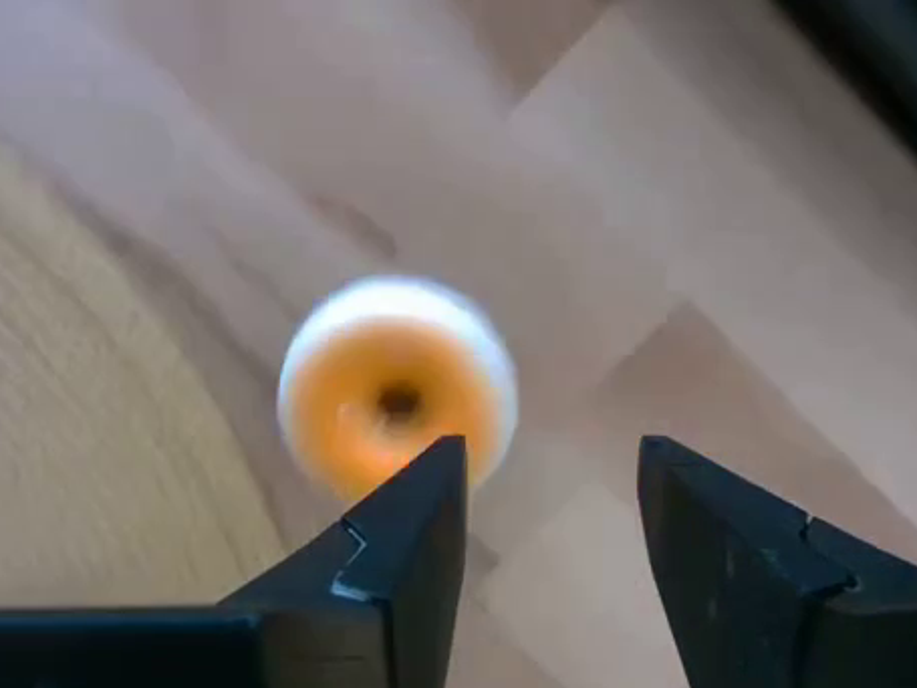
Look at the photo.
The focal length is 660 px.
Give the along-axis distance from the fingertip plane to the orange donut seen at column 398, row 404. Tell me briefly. Something like 0.022 meters.
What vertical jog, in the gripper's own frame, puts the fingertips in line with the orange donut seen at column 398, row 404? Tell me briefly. Around 0.002 meters up, I think.
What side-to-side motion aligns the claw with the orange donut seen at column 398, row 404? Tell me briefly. My estimate is 0.031 meters left.
